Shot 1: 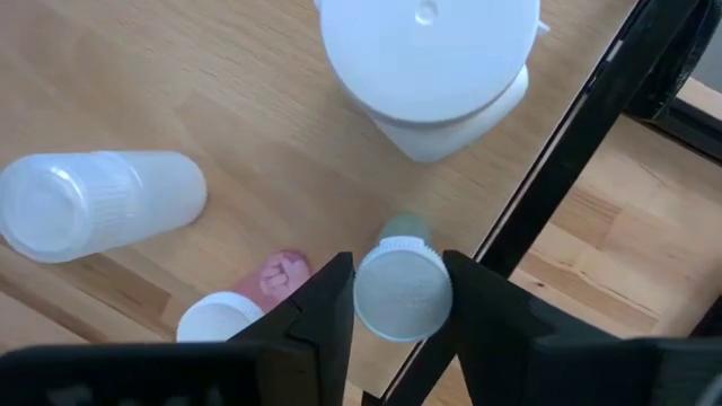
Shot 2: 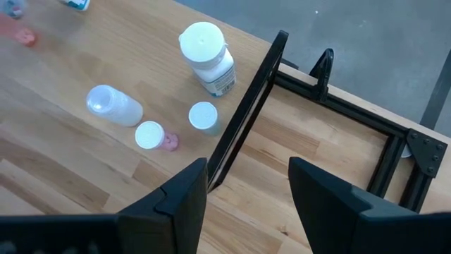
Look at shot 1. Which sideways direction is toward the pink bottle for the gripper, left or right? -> Left
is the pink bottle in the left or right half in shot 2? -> Left
